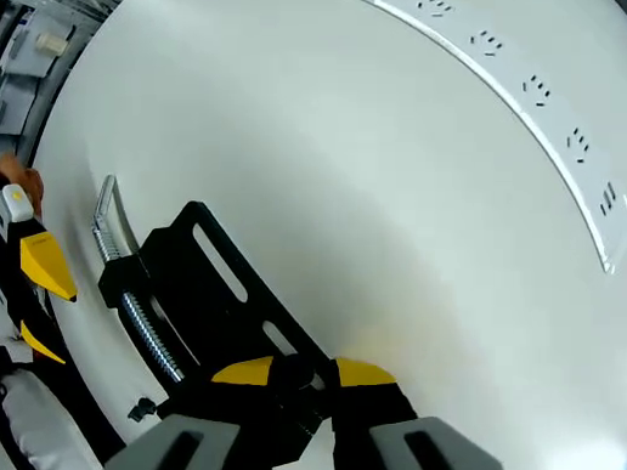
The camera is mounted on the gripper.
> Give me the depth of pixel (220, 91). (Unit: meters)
0.146 meters.
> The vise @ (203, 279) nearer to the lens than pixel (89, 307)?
Yes.
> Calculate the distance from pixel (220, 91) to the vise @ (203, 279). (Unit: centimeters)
12.3 centimeters.
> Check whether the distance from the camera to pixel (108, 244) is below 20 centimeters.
Yes.
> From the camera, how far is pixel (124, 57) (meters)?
0.187 meters.
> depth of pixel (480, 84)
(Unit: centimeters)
10.4 centimeters.
